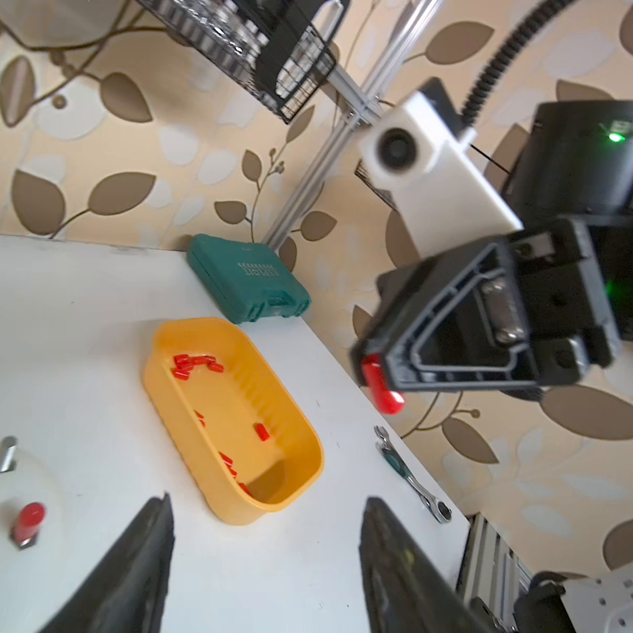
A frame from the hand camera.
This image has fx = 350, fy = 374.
Can you tell me the distance from the gripper's fingers to the yellow tray at x=242, y=396, in millimetres? Answer in a sentence. Right now, the yellow tray at x=242, y=396 is 429 millimeters from the gripper tips.
